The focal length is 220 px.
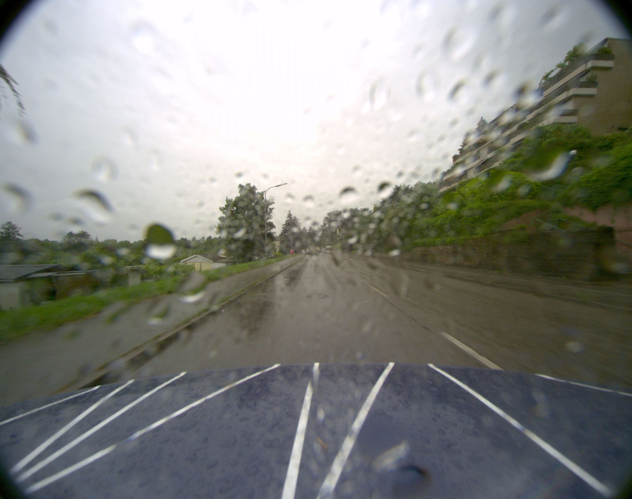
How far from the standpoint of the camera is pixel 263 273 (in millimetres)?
15593

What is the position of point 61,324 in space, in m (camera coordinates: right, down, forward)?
(-5.21, 1.48, 4.53)

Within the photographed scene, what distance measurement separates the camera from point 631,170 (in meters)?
8.16

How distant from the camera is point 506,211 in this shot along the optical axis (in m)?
12.6

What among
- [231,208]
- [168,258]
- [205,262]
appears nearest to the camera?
[168,258]

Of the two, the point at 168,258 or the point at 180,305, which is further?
the point at 168,258

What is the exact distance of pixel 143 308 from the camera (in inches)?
244

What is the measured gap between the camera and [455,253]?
15419 millimetres

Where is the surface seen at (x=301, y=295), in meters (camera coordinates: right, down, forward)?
(-0.58, 1.57, 8.06)

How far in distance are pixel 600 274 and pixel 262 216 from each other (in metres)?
33.7

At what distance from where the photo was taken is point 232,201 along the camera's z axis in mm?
36537

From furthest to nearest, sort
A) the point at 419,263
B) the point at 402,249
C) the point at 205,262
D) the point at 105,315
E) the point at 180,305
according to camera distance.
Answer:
the point at 205,262, the point at 402,249, the point at 419,263, the point at 180,305, the point at 105,315

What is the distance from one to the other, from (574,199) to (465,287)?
7.27m

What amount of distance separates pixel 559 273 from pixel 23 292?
75.5 feet

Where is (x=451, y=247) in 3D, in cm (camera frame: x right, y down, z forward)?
(959, -32, 1582)

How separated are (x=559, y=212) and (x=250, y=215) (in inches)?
1288

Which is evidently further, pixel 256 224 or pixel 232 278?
pixel 256 224

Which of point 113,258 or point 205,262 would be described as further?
point 205,262

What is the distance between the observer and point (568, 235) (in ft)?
28.0

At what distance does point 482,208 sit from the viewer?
45.0 ft

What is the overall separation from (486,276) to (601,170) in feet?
19.6

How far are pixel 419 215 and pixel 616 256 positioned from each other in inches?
570

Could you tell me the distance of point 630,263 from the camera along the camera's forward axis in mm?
8274
